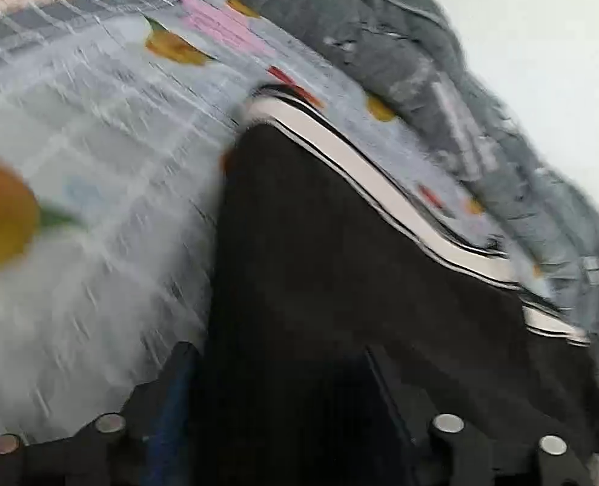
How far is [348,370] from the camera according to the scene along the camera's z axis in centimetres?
12.3

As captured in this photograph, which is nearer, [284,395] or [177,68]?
[284,395]

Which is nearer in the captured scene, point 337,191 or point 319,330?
point 319,330

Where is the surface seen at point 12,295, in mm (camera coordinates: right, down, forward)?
(-83, 15, 84)

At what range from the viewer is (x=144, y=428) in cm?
6.8

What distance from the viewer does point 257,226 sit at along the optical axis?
0.158m

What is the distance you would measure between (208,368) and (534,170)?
0.698 m

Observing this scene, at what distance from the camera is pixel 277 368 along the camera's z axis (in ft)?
0.380

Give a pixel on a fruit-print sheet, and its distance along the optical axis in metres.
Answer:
[13,140], 0.114 metres

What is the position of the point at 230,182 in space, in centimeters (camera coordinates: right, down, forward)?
(-3.4, -3.0, 18.0)

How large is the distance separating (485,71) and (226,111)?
0.795 meters

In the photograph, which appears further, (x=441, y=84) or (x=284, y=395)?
(x=441, y=84)

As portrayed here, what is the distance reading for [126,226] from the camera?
0.425 ft

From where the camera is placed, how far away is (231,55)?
1.094 ft

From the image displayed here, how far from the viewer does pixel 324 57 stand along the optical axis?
19.97 inches

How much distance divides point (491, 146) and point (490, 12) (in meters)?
0.415

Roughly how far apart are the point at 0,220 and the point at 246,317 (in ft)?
0.303

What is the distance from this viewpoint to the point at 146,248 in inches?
5.11
